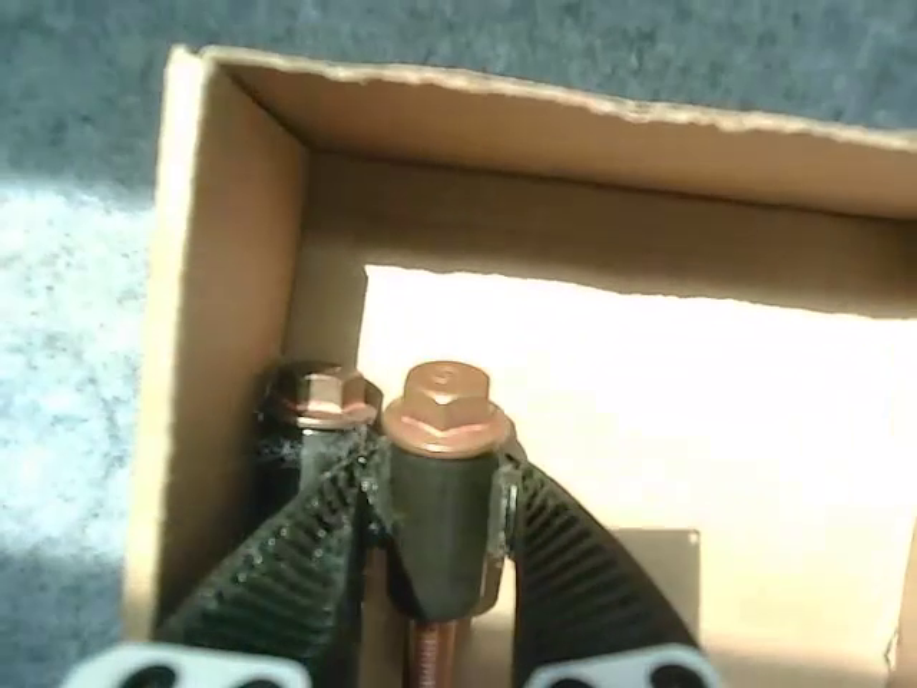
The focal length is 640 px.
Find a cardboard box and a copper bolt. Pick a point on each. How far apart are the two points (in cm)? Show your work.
Cardboard box: at (677, 285), depth ≈ 13.4 cm
Copper bolt: at (447, 416), depth ≈ 10.6 cm
Difference across the image ≈ 5.2 cm
Depth difference = 13.4 - 10.6 = 2.8 cm
Total distance = sqrt(difference across the image^2 + depth difference^2) = sqrt(5.2^2 + 2.8^2) = 5.9 cm
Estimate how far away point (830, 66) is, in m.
0.14
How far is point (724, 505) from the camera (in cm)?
13.8
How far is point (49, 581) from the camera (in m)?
0.13
